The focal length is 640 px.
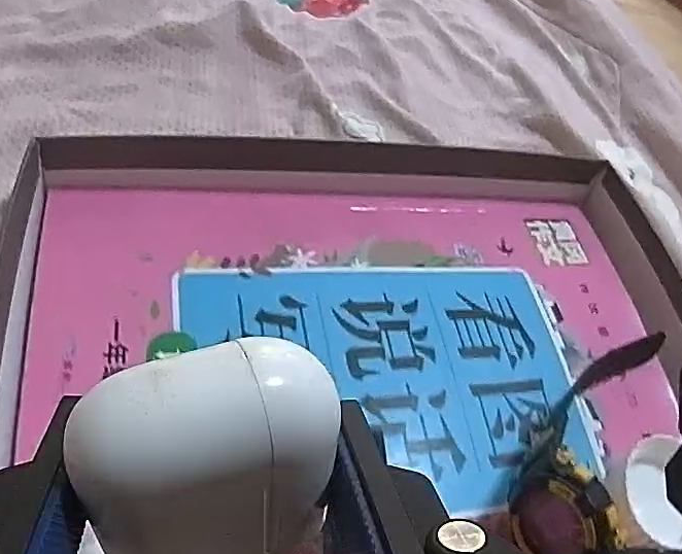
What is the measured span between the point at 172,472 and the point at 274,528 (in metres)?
0.025

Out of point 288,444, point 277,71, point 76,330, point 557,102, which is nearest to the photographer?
point 288,444

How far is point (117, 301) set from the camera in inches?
9.47

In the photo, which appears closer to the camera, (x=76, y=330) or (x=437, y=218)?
(x=76, y=330)

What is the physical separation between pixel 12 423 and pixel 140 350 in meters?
0.056

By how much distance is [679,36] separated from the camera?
2.131ft

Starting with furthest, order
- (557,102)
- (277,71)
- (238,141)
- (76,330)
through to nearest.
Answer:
1. (557,102)
2. (277,71)
3. (238,141)
4. (76,330)

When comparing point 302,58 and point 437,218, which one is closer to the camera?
point 437,218

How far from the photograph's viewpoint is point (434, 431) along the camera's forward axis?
0.237 meters

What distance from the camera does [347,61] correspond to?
1.293 feet

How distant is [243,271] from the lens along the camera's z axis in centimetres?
26.5

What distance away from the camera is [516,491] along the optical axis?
0.210 m

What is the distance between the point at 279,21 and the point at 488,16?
20.3 centimetres

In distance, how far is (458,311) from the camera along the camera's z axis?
0.915ft

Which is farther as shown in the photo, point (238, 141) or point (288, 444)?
point (238, 141)

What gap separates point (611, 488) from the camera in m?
0.228

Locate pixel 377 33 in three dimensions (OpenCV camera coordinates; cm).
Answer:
(3.0, -16.8, 42.1)

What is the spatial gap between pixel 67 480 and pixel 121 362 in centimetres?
14.0

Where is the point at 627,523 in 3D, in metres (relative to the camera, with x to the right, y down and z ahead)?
(0.112, 0.091, 0.210)

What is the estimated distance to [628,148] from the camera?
43.2cm

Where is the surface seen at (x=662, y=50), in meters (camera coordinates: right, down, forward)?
(0.361, -0.234, 0.599)

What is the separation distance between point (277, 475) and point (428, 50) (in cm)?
39.5

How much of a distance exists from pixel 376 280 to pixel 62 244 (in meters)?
0.137
